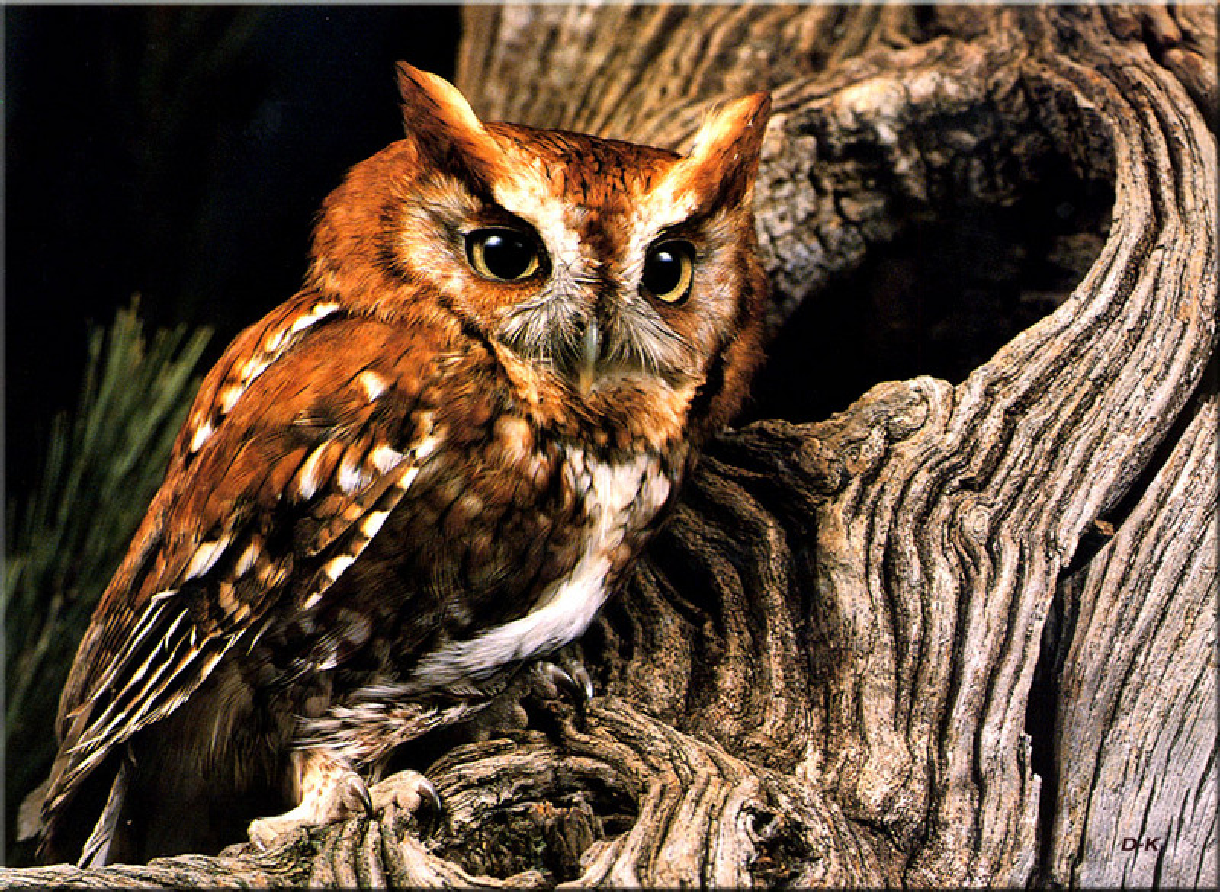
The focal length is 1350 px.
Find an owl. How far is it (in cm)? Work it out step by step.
Pixel: (412, 473)
Edges: (83, 863), (754, 95)
Size in pixels = √((754 − 83)² + (863 − 95)²) = 1020 px
True size ≈ 21.5 cm
Depth = focal length × true size / size in pixels = 1350 × 21.5 / 1020 = 28.5 cm
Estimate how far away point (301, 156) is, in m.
0.30
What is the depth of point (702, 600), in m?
0.32
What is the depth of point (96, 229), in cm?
30.3
